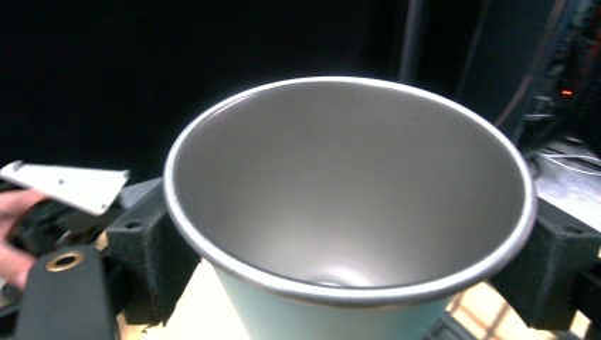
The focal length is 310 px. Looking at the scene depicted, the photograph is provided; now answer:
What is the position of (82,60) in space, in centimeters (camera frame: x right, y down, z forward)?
(-56.1, -28.4, 79.0)

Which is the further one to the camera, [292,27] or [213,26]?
[292,27]

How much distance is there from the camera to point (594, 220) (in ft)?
4.10

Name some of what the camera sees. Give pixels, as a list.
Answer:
- cup [347,206]

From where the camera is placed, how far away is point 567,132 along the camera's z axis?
1669mm

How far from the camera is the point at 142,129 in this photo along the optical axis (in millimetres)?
951

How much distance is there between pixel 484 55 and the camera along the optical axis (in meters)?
1.15

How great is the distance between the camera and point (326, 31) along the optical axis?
1192 mm

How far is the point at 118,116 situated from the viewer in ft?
2.94

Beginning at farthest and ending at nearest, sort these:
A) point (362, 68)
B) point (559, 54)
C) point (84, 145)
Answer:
point (559, 54), point (362, 68), point (84, 145)

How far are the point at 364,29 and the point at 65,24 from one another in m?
1.02

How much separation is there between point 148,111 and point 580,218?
1696 mm

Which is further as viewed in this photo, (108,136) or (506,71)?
(506,71)

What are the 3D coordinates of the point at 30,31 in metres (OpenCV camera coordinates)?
(-0.629, -0.322, 0.715)

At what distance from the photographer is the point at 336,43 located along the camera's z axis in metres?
1.24

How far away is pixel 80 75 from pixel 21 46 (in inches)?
4.72

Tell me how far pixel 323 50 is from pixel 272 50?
0.24 m

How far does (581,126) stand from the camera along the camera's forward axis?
1612 millimetres
